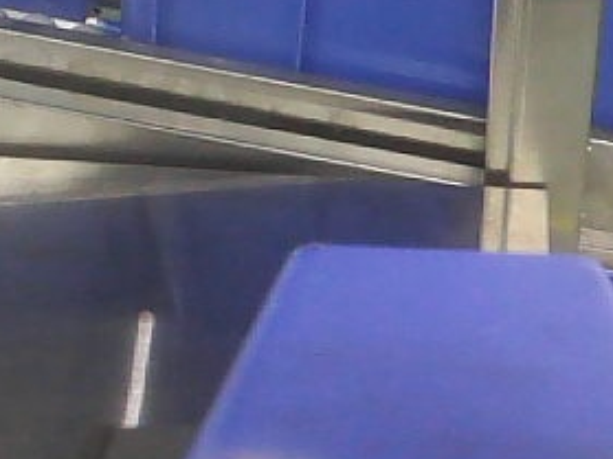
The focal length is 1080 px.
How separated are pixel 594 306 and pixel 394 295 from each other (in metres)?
0.02

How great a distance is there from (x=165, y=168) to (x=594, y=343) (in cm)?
64.5

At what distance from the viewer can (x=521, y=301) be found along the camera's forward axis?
0.11 metres

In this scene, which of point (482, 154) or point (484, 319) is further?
point (482, 154)

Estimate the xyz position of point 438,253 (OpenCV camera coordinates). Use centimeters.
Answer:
(1.5, 0.3, 12.1)

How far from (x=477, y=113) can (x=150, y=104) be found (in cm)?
22.0

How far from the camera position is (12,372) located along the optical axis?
52.8 centimetres

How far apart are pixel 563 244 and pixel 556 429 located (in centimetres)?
62.7

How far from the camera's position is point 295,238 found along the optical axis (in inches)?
24.83

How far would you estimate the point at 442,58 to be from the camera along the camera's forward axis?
72.8cm

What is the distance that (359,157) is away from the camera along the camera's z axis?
716mm

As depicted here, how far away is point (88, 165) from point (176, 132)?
0.06 meters

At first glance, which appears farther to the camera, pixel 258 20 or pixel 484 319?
pixel 258 20

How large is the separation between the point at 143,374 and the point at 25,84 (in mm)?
297

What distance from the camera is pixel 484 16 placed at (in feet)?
2.32

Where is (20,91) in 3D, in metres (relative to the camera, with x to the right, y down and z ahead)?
(-0.186, -0.092, 0.740)

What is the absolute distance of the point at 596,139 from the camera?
0.70 metres

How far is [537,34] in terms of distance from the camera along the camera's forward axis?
64.2 centimetres

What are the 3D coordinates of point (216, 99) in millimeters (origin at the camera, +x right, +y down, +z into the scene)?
(-61, -88, 746)

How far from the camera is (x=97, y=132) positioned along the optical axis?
0.74m
